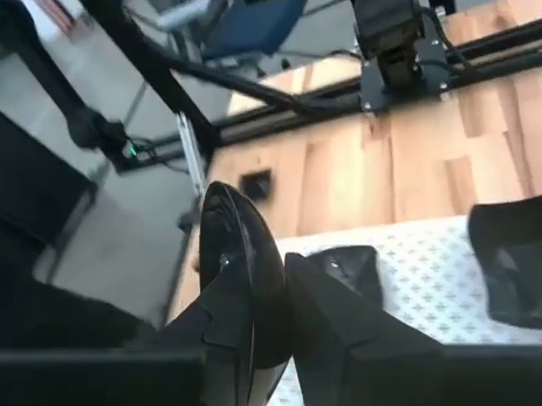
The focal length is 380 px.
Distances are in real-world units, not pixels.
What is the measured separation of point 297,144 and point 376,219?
0.700ft

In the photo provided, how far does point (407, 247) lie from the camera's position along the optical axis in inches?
12.77

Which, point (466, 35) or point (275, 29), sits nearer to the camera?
point (466, 35)

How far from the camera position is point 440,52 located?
581mm

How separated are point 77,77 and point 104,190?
2.212 meters

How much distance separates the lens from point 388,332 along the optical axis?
0.064m

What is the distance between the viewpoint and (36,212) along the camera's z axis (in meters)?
2.266

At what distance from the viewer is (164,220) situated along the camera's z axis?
198.4 centimetres

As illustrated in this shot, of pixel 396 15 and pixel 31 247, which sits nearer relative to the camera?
pixel 396 15

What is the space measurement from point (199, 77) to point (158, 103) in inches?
93.94

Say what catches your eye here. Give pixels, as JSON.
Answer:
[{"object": "leaf-shaped plate", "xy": [228, 242]}]

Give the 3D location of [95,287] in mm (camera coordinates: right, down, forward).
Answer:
(-943, 453, 1946)

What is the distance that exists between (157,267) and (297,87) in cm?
134.4

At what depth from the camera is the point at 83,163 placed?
275.2 cm

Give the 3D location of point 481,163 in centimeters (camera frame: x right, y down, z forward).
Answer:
(26.0, -4.9, 49.3)

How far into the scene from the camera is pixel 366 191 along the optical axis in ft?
1.783

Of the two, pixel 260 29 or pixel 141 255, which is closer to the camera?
pixel 260 29

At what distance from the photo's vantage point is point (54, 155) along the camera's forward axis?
240.1cm
